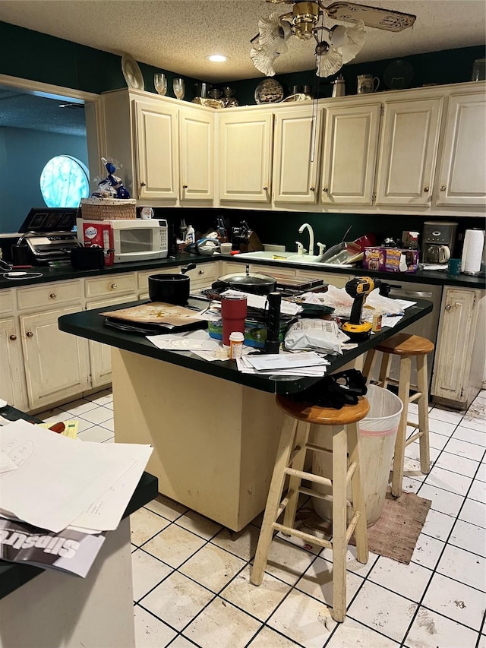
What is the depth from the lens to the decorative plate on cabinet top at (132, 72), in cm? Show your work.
Opposite edges: (125, 54), (138, 90)
Real size parallel to the image plane ≈ 30.4 cm
Size in the image = √((138 - 125)² + (90 - 54)²) = 38 px
Focal length ≈ 470 px
Depth = focal length · real size / size in the image = 470 · 30.4 / 38 = 376.0 cm
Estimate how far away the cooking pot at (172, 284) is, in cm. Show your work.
Opposite edges: (148, 284), (189, 284)
Real size parallel to the image plane ≈ 18.6 cm
Size in the image = 189 - 148 = 41 px
Depth = focal length · real size / size in the image = 470 · 18.6 / 41 = 213.2 cm
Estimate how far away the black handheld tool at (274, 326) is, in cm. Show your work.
Opposite edges: (273, 292), (272, 353)
Real size parallel to the image plane ≈ 20.9 cm
Size in the image = √((273 - 272)² + (353 - 292)²) = 61 px
Depth = focal length · real size / size in the image = 470 · 20.9 / 61 = 161.0 cm
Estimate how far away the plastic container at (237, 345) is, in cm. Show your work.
Opposite edges: (236, 331), (236, 359)
Real size parallel to the image plane ≈ 9.1 cm
Size in the image = 359 - 331 = 28 px
Depth = focal length · real size / size in the image = 470 · 9.1 / 28 = 152.8 cm
